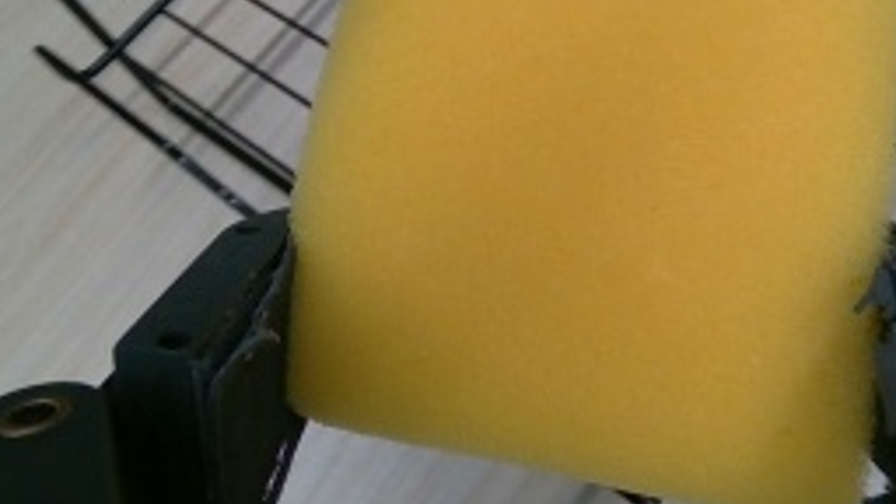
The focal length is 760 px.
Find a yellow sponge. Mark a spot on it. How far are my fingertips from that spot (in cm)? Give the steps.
Where the fingertips would meet: at (562, 271), depth ≈ 11.4 cm
Yellow sponge: at (596, 183), depth ≈ 8.5 cm
Forward = object depth − fingertip depth = 8.5 − 11.4 = -2.9 cm
Right of the fingertips ≈ 0.1 cm
Down from the fingertips ≈ -1.2 cm
Distance = √(forward² + right² + down²) = √((-2.9)² + 0.1² + (-1.2)²) = 3.1 cm
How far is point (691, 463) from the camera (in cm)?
8.1
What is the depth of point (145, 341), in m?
0.069
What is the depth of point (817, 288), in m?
0.082
